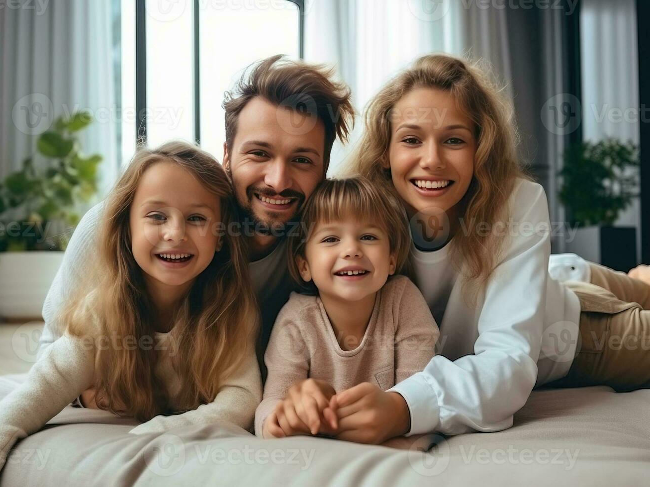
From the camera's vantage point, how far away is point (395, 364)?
1.19 m

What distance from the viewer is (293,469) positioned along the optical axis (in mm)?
817

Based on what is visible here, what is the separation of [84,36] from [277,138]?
348cm

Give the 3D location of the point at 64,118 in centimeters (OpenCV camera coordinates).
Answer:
(-167, -81, 409)

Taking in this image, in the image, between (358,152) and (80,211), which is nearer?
(358,152)

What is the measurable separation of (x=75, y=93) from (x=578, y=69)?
3389mm

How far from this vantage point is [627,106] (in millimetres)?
3933

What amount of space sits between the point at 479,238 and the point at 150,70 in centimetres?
298

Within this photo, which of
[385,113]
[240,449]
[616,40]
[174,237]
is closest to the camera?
[240,449]

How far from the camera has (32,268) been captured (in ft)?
12.0

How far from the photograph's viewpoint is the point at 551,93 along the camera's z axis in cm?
457

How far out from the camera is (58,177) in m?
3.96

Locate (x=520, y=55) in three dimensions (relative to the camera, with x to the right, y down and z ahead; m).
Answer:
(1.46, -1.40, 4.70)

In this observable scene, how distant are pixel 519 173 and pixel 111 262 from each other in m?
0.87

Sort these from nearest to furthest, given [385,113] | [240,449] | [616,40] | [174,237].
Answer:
[240,449], [174,237], [385,113], [616,40]

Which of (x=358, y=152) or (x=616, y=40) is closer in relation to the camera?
(x=358, y=152)

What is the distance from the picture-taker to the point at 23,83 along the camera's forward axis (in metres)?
4.08

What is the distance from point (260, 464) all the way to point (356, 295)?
0.40m

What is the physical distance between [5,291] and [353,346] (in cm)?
315

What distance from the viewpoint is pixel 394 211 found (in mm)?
1232

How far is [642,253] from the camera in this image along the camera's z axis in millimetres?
3786

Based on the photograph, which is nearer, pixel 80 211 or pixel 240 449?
pixel 240 449

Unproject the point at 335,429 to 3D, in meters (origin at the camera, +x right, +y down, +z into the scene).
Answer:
(0.02, 0.28, 0.95)
